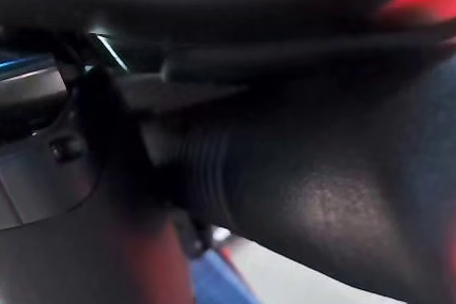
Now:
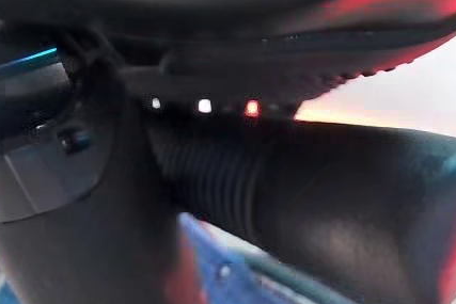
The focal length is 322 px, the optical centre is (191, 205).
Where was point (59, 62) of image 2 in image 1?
moved
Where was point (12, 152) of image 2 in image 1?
on the gripper
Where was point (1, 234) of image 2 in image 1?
on the gripper
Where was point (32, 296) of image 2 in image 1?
on the gripper
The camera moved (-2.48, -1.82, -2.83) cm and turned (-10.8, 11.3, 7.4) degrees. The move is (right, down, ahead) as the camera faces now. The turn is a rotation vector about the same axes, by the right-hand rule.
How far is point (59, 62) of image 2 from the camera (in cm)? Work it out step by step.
Match in image 1: it moved, so can't triangulate
Depth: about 5.2 cm
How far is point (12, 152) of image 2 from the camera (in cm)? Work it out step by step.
Match in image 1: it moves with the camera, so can't triangulate
Depth: about 5.0 cm
